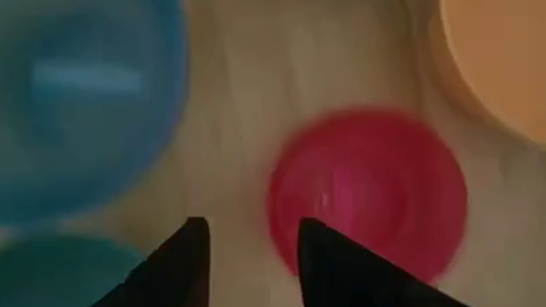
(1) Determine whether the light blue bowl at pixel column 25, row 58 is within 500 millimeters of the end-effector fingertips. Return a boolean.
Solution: True
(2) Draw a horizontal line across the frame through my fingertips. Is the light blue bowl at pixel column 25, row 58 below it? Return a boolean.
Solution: False
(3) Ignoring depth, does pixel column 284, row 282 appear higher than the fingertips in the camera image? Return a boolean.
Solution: False
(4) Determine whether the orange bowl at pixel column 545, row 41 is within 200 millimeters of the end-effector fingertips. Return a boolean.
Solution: False
